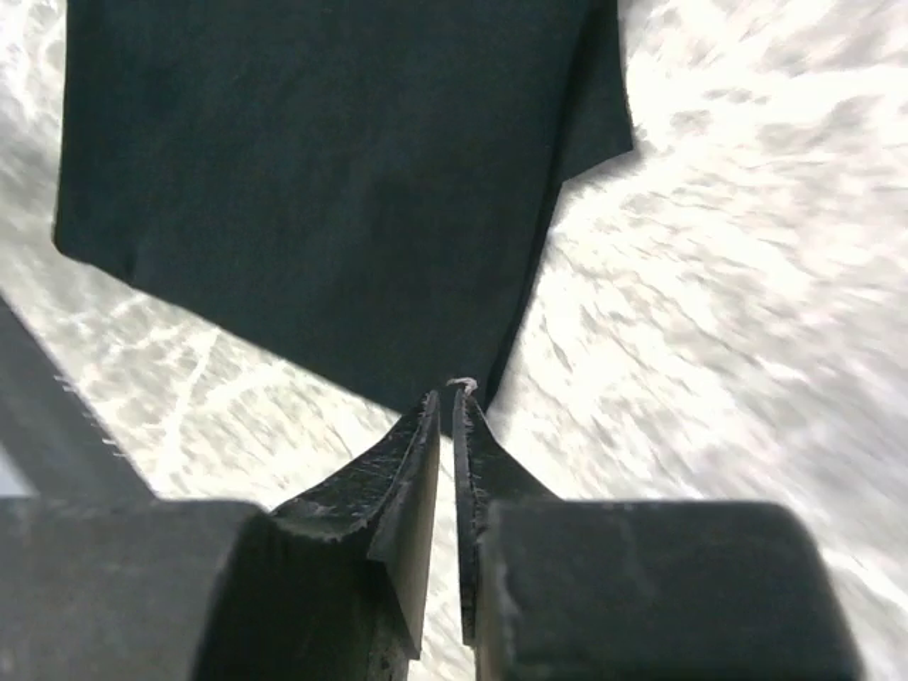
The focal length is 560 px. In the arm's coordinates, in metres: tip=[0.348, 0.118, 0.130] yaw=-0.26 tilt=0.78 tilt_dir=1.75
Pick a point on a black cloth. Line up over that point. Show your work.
Black cloth: pixel (329, 178)
Spot straight below the gripper: (558, 335)
Gap right in the picture ≈ -0.109 m
Gap up in the picture ≈ 0.072 m
Picture right, in the arm's axes = (cos(yaw), sin(yaw)) = (cos(-0.26), sin(-0.26)) = (0.966, -0.257)
Picture up, in the arm's axes = (-sin(yaw), cos(yaw)) = (0.257, 0.966)
Move = gap right × picture right + gap up × picture up = -0.109 × (0.966, -0.257) + 0.072 × (0.257, 0.966) = (-0.087, 0.098) m
Target = tip + move = (0.348, 0.118) + (-0.087, 0.098) = (0.261, 0.216) m
Distance to move = √((-0.087)² + 0.098²) = 0.131 m
Already lined up (within 0.02 m)? 0.131 ≥ 0.02, so no
